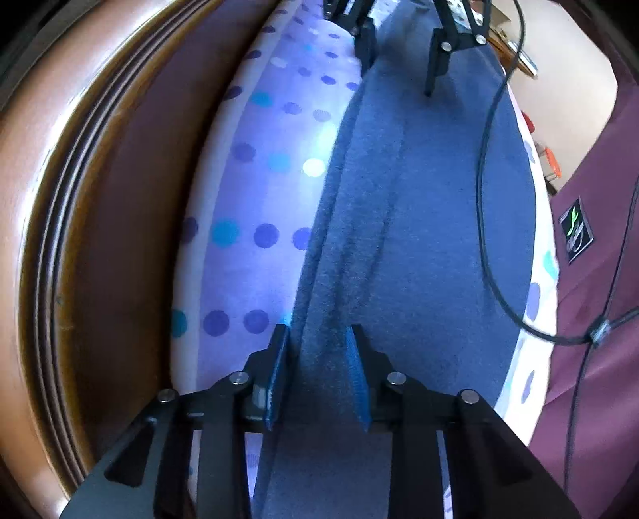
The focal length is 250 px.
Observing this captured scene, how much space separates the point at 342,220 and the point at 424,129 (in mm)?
100

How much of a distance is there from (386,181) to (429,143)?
5.3 centimetres

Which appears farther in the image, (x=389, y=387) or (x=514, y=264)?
(x=514, y=264)

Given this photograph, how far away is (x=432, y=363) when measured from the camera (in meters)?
0.13

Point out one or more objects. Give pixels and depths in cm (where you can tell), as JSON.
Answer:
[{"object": "black cable", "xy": [480, 207]}, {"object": "blue fuzzy cloth", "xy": [419, 223], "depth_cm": 13.7}]

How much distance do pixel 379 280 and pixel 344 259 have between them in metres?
0.02

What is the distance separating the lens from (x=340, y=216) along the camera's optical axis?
0.13 m

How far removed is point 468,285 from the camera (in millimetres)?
139

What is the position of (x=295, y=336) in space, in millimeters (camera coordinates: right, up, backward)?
(-12, -34, -121)

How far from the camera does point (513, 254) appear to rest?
148 millimetres

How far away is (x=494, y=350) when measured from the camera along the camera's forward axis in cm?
13.9

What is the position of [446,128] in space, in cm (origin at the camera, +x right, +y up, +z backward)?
(9.8, 10.9, -14.9)

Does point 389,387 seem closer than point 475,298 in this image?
Yes

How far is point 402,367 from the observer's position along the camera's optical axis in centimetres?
12.8

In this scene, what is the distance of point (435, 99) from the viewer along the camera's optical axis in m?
0.15

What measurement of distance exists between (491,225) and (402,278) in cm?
9.0

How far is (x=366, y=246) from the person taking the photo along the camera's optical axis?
130mm
